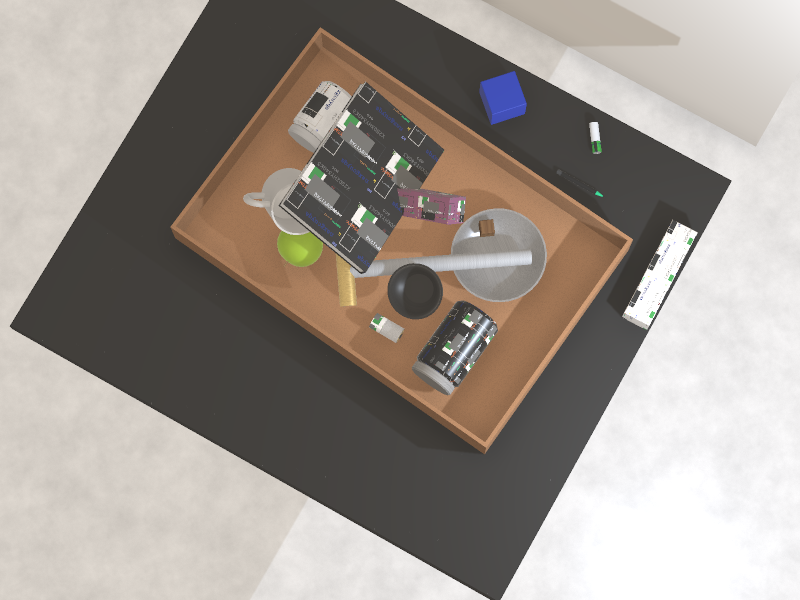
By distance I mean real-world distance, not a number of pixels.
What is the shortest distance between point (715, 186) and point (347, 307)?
2.034 ft

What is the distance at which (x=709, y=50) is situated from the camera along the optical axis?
3.816 m

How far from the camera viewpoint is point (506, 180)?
3486 mm

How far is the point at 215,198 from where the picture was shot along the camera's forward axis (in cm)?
348.2

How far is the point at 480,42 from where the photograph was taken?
4.188 m

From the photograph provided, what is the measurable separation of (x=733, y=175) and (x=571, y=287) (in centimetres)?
80.1

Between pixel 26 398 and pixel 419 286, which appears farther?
pixel 26 398

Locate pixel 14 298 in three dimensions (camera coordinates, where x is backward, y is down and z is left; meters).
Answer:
(-4.088, -0.003, 0.723)

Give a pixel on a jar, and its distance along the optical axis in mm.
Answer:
(455, 347), 3350 mm

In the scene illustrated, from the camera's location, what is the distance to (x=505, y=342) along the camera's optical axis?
343.2 cm

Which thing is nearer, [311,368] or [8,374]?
[311,368]

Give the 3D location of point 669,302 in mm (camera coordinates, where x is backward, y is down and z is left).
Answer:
(-4082, 5, -505)

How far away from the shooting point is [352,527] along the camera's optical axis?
13.119ft

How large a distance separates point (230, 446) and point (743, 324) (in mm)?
1142

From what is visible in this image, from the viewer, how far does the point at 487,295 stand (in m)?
3.425

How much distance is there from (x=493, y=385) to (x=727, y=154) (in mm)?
957

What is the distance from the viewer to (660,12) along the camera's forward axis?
377.4 cm

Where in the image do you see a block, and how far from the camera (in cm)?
(486,228), 342.8 cm

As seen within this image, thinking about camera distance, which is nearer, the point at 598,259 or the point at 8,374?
the point at 598,259
